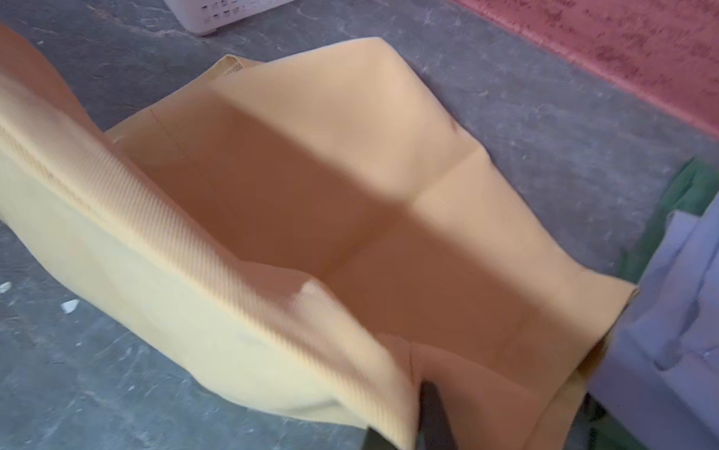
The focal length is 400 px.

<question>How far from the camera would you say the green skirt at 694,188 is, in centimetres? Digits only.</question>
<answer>29.9</answer>
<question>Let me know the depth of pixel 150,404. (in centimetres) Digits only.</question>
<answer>26.3</answer>
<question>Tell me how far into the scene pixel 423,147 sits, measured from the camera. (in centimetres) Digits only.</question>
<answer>32.6</answer>
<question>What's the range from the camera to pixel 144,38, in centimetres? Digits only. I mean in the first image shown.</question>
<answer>43.4</answer>
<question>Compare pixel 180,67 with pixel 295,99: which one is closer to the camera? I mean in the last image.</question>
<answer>pixel 295,99</answer>
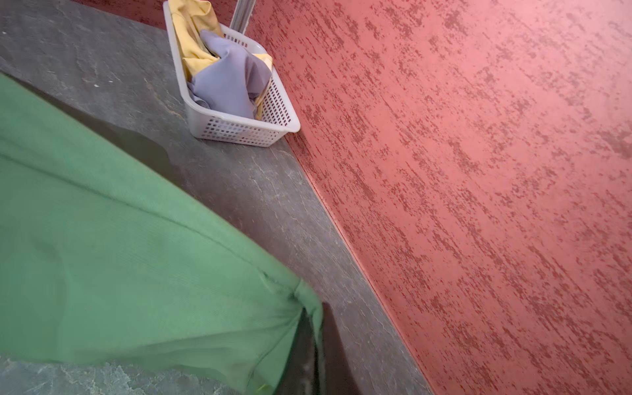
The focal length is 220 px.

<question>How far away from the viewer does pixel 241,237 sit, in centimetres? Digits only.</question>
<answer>9.1</answer>
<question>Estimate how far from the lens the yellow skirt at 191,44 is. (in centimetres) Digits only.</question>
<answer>46.5</answer>
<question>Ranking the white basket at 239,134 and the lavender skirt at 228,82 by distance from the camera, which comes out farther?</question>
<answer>white basket</answer>
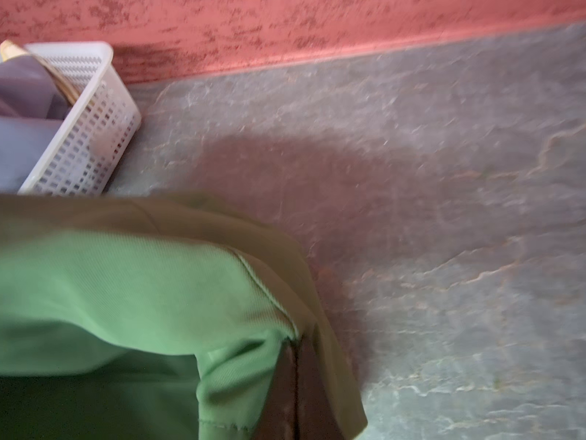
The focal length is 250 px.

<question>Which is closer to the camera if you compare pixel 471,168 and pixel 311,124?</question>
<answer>pixel 471,168</answer>
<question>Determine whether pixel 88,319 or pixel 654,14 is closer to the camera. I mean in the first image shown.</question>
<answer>pixel 88,319</answer>
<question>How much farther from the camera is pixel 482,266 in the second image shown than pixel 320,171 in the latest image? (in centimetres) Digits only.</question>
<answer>9.8</answer>
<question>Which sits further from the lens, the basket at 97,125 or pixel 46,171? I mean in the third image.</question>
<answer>basket at 97,125</answer>
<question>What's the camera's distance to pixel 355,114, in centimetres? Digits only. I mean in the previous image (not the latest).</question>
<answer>52.9</answer>
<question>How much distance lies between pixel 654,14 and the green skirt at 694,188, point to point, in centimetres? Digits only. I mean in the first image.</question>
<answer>17.4</answer>
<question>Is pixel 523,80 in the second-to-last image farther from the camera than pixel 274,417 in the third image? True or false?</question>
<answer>True</answer>
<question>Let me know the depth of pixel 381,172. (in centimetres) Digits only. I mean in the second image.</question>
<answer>51.0</answer>
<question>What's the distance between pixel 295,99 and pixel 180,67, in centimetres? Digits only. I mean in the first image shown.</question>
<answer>16.3</answer>
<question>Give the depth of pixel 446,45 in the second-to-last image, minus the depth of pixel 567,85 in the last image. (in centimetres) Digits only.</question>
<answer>12.4</answer>
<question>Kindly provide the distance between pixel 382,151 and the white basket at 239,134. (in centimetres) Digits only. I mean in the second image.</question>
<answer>32.5</answer>
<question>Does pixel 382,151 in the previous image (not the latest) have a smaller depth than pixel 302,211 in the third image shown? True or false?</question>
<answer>False</answer>
